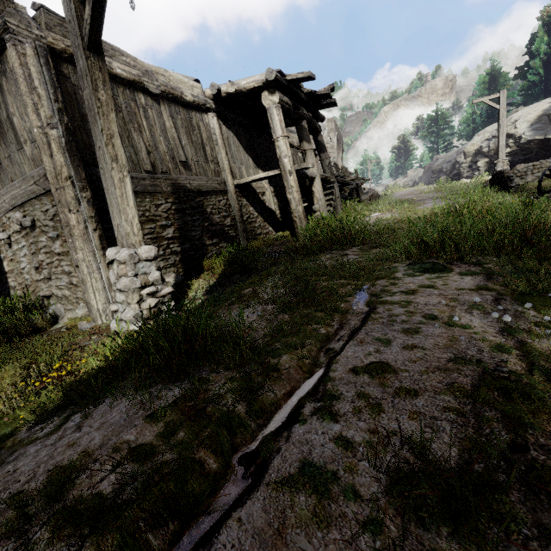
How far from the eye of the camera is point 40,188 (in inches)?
195

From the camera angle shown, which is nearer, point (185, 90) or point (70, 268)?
point (70, 268)

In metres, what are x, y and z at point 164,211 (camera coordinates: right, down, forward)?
(-2.66, -1.53, 6.57)

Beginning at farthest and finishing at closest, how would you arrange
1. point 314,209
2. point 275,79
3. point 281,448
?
point 314,209 > point 275,79 > point 281,448

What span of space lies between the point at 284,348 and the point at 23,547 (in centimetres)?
200

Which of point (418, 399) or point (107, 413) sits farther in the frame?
point (107, 413)

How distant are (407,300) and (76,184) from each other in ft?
17.9

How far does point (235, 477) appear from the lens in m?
1.53

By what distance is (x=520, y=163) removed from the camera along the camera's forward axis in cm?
1883

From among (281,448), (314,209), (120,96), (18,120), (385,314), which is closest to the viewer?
(281,448)

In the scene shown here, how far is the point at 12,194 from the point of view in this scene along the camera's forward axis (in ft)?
17.8

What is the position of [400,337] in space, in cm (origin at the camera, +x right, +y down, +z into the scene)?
(113, 55, 248)

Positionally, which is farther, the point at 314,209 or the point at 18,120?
the point at 314,209

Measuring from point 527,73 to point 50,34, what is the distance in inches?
1543

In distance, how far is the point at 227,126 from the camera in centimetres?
954

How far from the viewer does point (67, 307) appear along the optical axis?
5.33m

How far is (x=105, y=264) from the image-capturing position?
491cm

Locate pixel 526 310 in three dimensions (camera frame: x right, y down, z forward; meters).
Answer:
(2.29, 0.32, 2.52)

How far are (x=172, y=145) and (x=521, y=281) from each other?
759 cm

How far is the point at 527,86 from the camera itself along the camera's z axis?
3991 centimetres

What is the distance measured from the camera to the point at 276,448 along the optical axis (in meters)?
1.65

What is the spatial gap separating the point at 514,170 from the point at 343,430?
16561 millimetres

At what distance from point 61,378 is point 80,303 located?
2312 millimetres
